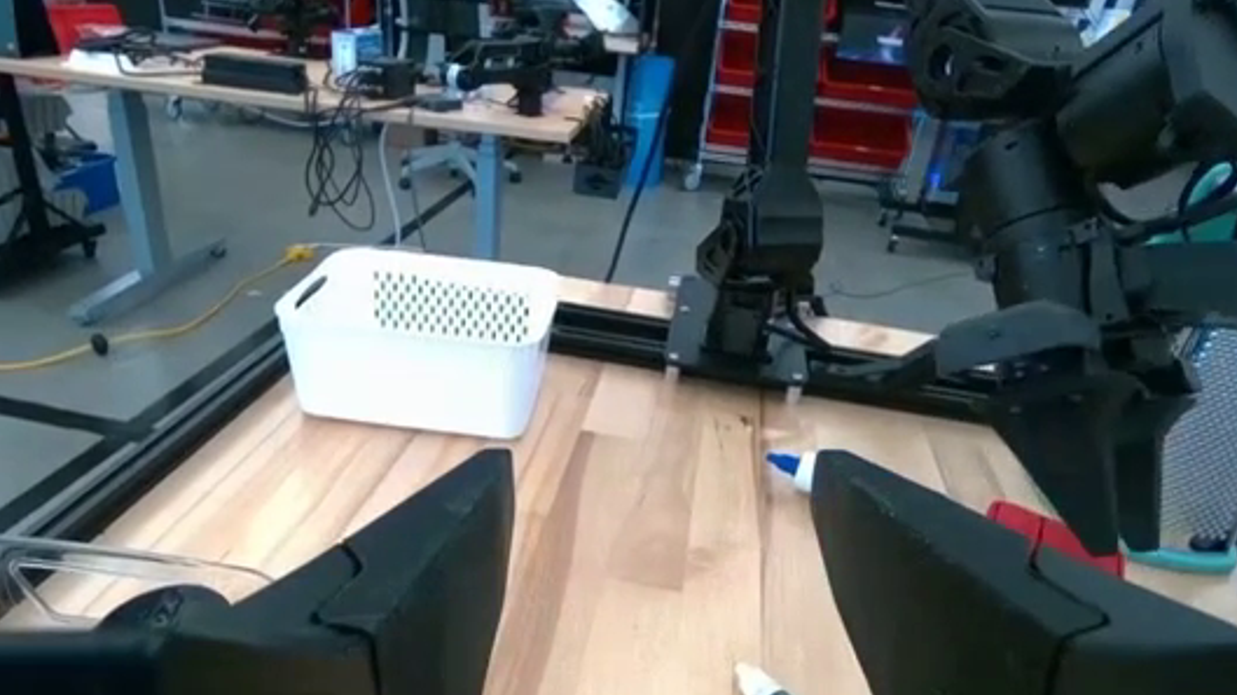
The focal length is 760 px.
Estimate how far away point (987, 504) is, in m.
0.550
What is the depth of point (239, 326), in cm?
245.0
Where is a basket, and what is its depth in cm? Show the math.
Position in the image: (424, 359)
Endpoints: (279, 324), (544, 356)
Apparent span = √((544 − 279)² + (356 − 324)²) = 267 px
Real span ≈ 18.6 cm
Depth = focal length × real span / apparent span = 760 × 18.6 / 267 = 52.9 cm
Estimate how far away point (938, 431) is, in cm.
63.6
